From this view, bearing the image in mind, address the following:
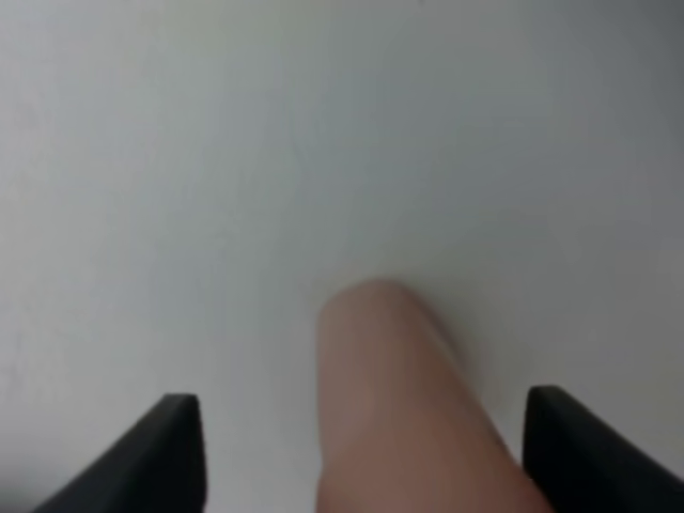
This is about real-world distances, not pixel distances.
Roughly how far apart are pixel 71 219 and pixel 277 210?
4.9 centimetres

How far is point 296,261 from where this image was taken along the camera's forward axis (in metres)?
0.164

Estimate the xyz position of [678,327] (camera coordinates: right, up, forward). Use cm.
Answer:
(9.5, -1.9, 18.2)

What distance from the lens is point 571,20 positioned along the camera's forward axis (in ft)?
0.514

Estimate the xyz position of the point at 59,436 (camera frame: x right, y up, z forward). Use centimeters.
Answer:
(-4.3, -2.7, 10.0)

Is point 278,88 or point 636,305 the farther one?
point 636,305

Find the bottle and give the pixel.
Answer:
[395, 406]

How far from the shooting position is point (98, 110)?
151 mm

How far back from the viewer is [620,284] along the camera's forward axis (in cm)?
17.7

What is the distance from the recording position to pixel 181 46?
14.9 cm

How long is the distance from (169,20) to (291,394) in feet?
0.322

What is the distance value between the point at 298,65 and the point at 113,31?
1.66 inches

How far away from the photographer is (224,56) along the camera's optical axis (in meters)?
0.151

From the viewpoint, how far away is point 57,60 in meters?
0.147

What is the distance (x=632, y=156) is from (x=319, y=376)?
9.9 cm

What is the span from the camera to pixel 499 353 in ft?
0.585
